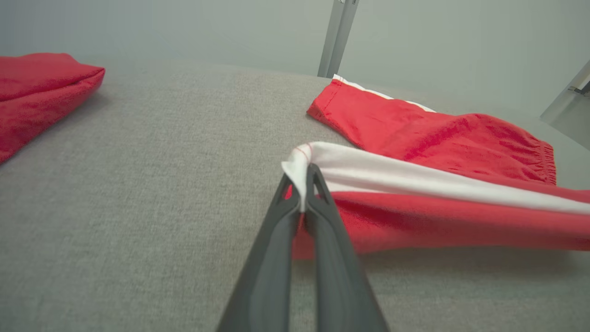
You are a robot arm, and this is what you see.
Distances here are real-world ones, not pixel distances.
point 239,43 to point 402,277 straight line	68 centimeters
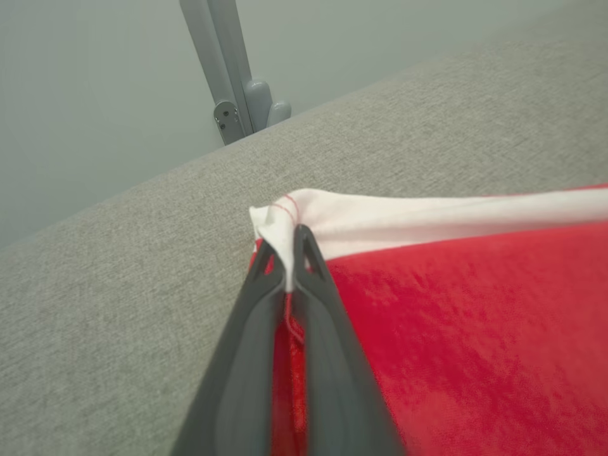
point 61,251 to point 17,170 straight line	34 centimeters
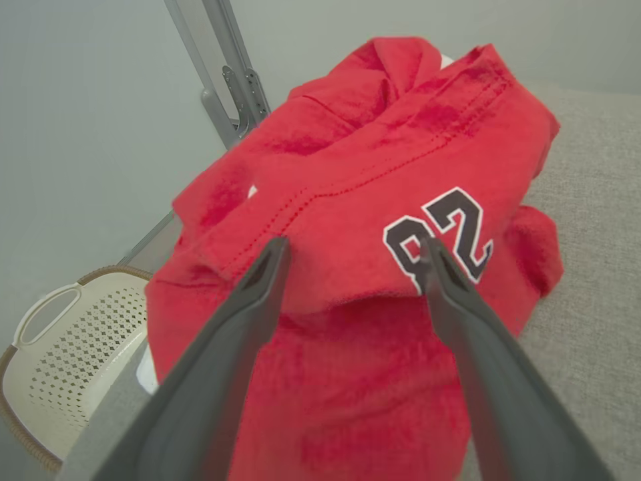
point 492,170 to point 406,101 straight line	5 centimeters
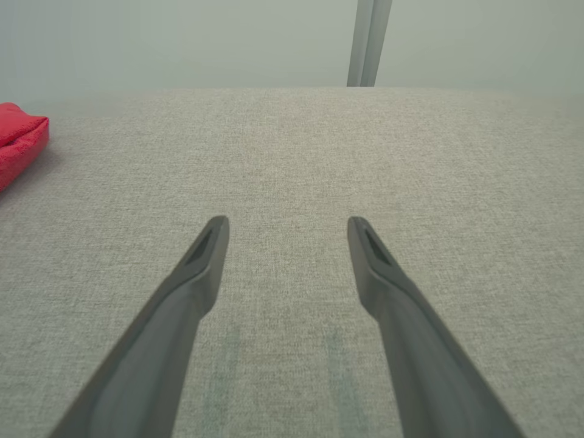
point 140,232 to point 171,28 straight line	57 centimeters
